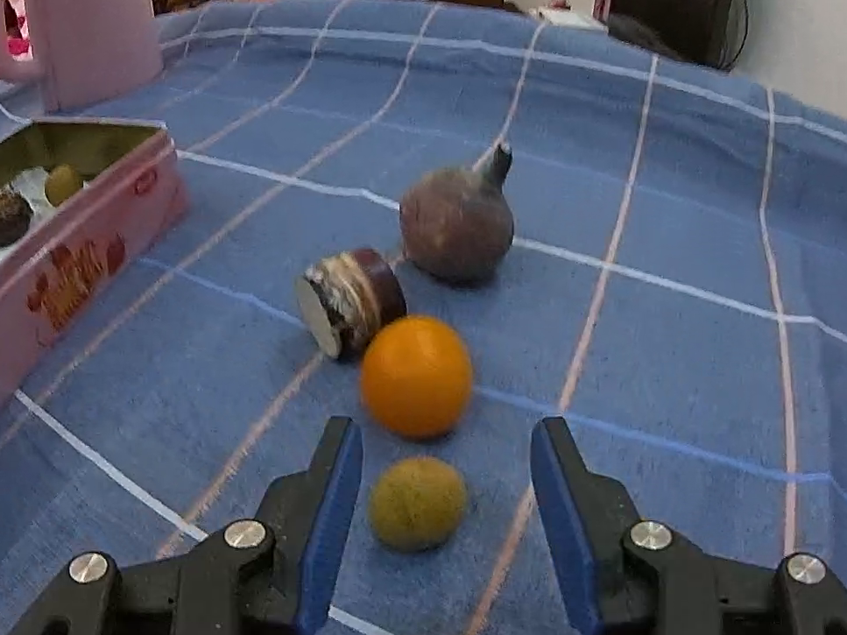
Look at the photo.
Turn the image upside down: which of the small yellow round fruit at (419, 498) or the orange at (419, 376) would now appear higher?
the small yellow round fruit
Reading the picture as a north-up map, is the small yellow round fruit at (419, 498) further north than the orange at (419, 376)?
no
